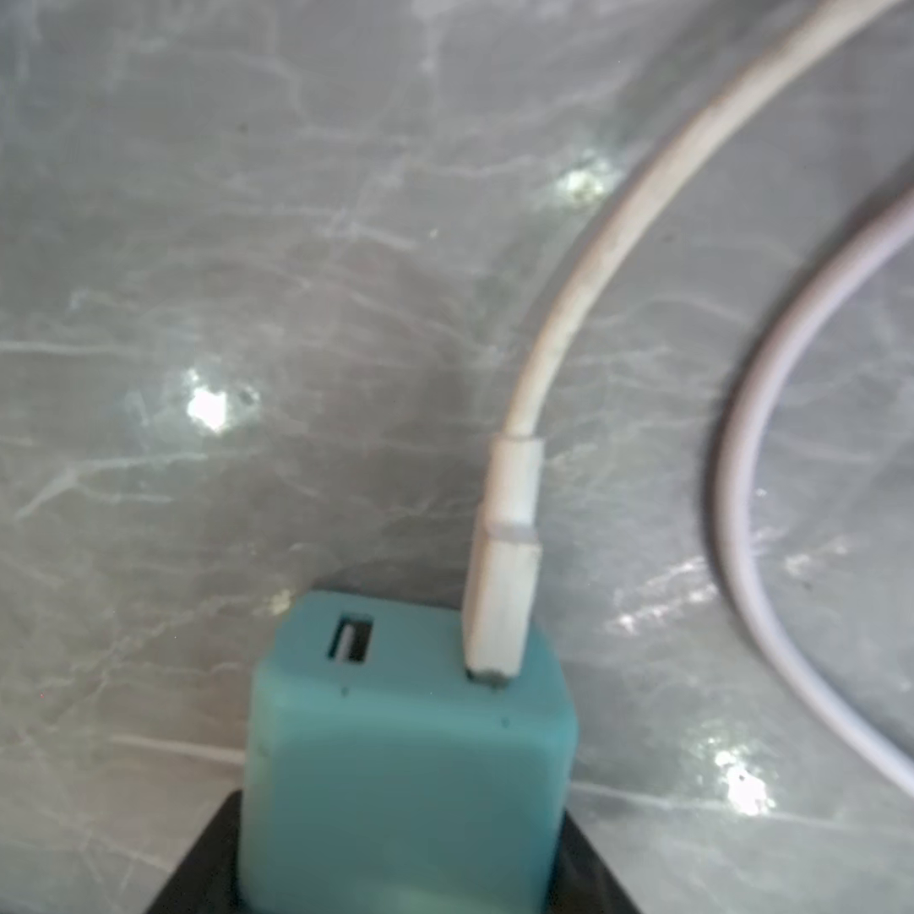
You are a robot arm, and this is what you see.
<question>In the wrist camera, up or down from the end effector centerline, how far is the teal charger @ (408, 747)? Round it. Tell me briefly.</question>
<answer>I'd say 0.03 m up.</answer>
